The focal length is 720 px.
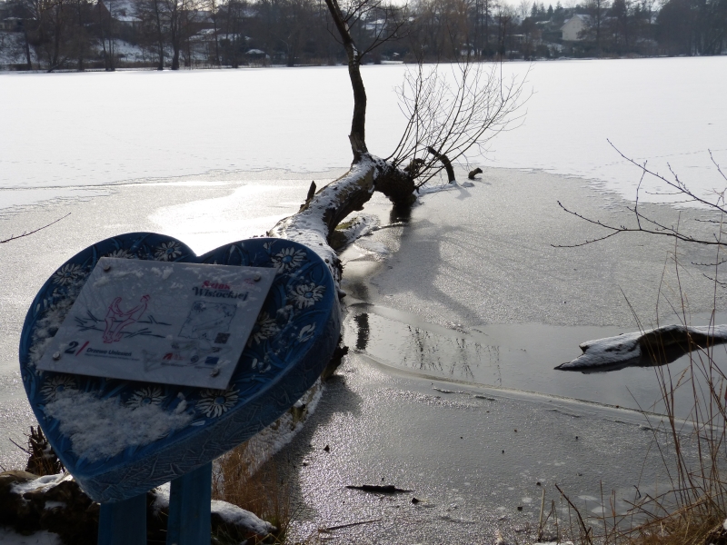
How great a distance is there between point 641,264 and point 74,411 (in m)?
5.34

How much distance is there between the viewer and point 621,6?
68.2m

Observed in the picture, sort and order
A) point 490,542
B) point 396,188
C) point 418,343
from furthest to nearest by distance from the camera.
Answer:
point 396,188, point 418,343, point 490,542

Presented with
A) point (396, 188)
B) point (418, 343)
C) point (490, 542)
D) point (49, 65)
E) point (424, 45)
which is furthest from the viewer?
point (49, 65)

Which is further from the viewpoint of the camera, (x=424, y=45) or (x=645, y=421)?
(x=424, y=45)

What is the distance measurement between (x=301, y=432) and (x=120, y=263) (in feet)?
5.76

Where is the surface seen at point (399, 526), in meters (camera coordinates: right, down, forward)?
(0.13, 0.93, 2.65)

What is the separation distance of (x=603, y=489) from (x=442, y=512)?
2.29 ft

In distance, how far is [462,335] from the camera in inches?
183

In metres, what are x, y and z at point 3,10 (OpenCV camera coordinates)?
(-22.97, -16.71, 45.94)

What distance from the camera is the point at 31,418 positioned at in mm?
3514

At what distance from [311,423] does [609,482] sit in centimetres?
140

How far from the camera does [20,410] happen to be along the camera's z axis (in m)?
3.60

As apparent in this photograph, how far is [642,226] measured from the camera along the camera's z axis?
7.35 meters

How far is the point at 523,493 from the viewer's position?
2902 mm

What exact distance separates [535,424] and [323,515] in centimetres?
127

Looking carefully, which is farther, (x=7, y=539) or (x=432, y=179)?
(x=432, y=179)

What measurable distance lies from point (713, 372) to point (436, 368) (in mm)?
1510

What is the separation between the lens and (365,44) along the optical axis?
145 feet

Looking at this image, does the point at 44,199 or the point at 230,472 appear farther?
the point at 44,199

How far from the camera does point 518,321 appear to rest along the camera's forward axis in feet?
16.0

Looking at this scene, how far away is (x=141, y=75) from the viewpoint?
122 feet

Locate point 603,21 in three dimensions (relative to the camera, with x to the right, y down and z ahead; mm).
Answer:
(23015, -24060, 69000)
